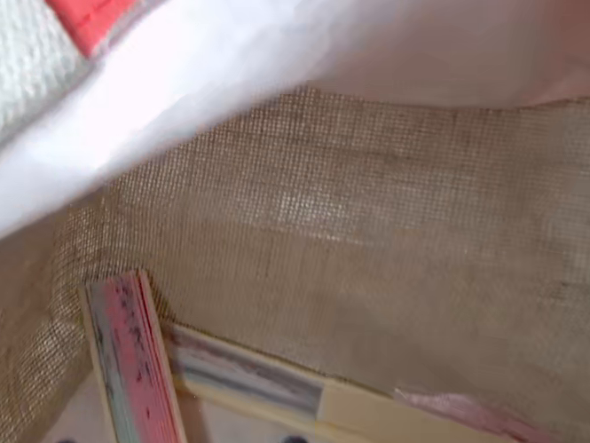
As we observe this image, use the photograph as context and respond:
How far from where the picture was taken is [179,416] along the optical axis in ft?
0.99

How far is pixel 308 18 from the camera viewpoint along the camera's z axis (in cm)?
9.0

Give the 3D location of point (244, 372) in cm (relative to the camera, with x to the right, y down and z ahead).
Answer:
(-2.9, 7.1, 32.1)

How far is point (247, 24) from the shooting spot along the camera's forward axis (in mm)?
90

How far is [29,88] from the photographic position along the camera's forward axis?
88mm

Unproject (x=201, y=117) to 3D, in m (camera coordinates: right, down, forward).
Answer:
(-0.016, -0.016, 0.096)

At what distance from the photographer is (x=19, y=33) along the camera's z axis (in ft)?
0.28

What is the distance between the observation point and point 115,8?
0.286 ft

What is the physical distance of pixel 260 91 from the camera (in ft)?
0.32

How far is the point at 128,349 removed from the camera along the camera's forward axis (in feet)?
1.01
